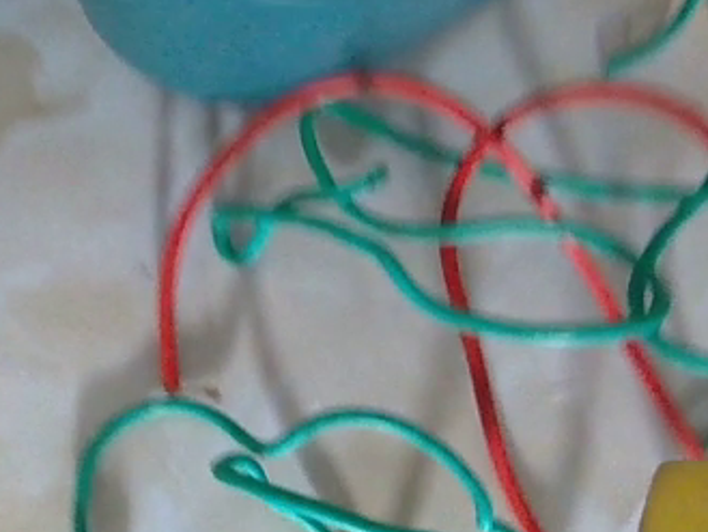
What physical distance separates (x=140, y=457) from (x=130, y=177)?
0.057 metres

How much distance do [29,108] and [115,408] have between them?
67 millimetres

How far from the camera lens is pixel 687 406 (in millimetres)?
186

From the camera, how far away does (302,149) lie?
0.185 m

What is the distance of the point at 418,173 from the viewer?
0.189 meters

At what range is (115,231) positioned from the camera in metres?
0.171

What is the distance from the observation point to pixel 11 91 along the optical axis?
174mm

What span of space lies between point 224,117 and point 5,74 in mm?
50

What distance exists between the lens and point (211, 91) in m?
0.172

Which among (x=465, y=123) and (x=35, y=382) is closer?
(x=35, y=382)

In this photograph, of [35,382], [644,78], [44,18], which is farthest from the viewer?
[644,78]

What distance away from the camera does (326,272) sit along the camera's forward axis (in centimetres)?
17.8

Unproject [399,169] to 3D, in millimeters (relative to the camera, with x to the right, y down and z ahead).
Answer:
(10, -21, 189)

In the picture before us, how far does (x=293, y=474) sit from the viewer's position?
6.49 inches

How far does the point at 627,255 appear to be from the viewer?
0.192 m

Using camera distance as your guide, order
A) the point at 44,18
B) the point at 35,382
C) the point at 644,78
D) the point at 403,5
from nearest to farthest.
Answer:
the point at 403,5, the point at 35,382, the point at 44,18, the point at 644,78

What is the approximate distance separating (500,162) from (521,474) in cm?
6.6

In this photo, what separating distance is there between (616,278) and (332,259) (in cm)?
6.1

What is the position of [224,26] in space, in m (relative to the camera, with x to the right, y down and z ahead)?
(-0.021, -0.039, 0.136)

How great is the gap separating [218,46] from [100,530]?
0.091 m

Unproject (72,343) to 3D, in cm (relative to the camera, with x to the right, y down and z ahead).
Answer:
(-5.5, 1.5, 16.2)

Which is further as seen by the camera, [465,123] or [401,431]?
[465,123]

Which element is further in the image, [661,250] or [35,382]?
[661,250]
